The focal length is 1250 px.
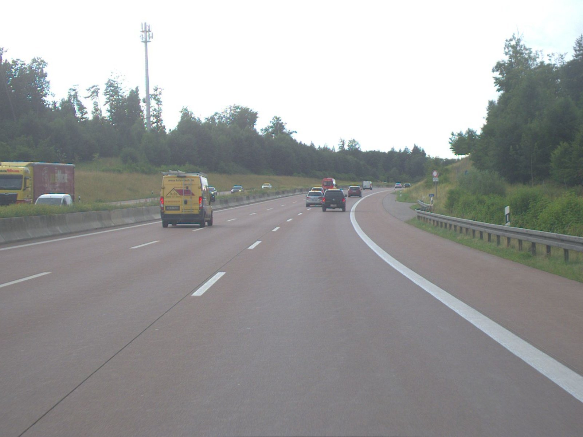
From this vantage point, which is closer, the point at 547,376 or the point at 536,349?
the point at 547,376

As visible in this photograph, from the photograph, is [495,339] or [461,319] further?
[461,319]

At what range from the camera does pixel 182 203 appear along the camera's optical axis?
57077 mm

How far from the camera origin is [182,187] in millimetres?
57151

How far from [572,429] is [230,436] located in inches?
90.4

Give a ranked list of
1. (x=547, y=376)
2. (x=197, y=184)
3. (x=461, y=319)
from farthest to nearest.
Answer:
(x=197, y=184) > (x=461, y=319) > (x=547, y=376)

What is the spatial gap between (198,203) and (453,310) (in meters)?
40.7

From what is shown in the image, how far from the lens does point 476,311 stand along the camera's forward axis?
16.9m

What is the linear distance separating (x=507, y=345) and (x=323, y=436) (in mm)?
5378

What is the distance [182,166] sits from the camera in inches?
2249

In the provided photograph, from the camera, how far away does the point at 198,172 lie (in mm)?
58169

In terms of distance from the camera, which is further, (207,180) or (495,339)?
(207,180)

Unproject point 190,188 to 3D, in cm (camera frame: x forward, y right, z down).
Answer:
(5712, -462, -139)

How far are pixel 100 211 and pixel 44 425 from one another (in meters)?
48.4

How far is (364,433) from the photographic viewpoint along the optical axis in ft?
26.5

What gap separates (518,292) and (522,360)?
27.5 feet

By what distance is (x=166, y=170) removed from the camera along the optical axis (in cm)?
5704

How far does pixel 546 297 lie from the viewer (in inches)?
753

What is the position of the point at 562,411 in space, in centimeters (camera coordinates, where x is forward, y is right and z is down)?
(894, 195, 138)

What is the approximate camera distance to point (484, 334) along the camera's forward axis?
550 inches

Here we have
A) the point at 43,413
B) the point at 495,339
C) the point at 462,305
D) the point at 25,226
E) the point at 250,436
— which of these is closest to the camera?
the point at 250,436

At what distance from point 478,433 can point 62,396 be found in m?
3.25

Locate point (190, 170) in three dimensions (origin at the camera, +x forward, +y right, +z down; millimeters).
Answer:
(57764, -4656, -2196)
